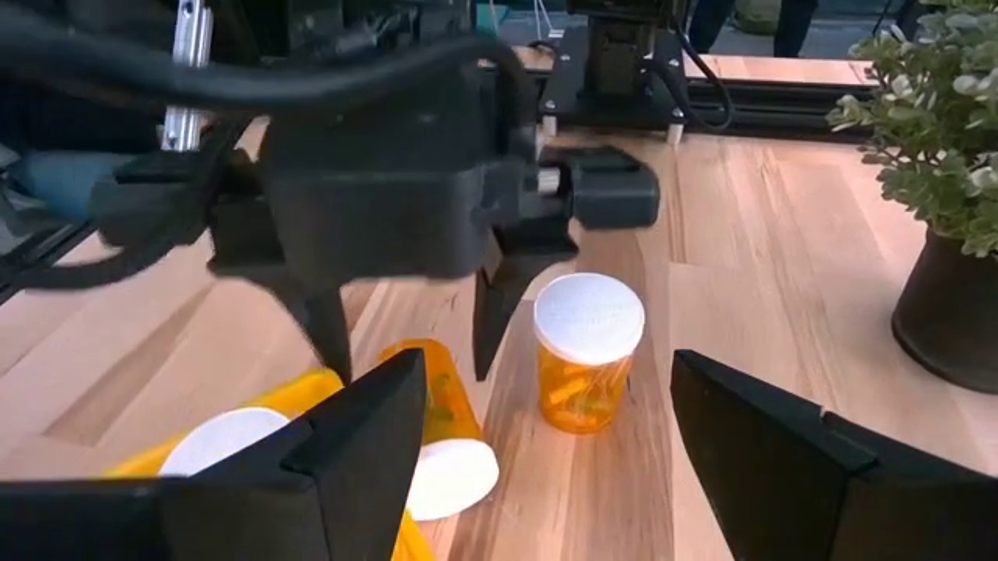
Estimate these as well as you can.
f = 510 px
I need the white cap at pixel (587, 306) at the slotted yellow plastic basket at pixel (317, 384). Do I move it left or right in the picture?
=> left
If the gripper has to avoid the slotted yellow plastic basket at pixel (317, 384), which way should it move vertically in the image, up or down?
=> up
